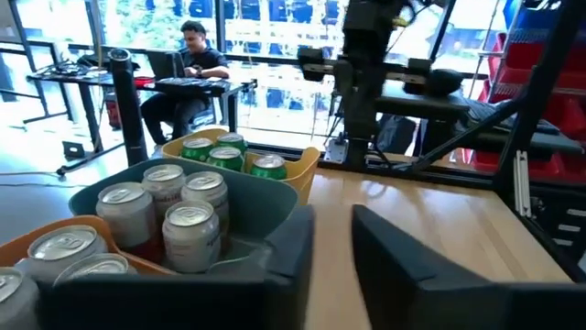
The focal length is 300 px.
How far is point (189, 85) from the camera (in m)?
1.998
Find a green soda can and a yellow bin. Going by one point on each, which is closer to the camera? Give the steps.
Green soda can: at (198, 147), depth: about 53.5 cm
Yellow bin: at (298, 179), depth: about 47.2 cm
Comparison: 47.2 < 53.5
Closer to the camera: yellow bin
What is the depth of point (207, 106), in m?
2.203
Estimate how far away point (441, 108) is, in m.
0.959
